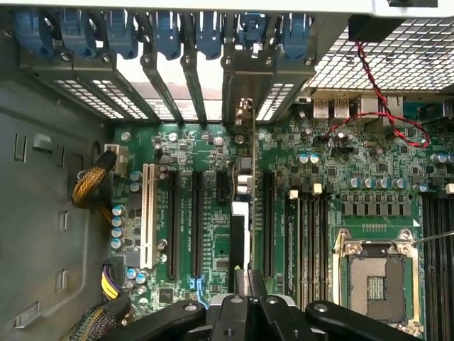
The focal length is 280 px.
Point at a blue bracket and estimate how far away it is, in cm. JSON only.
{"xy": [123, 42], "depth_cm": 12.8}
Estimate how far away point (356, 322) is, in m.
0.09
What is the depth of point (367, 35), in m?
0.12
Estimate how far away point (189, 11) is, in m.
0.10
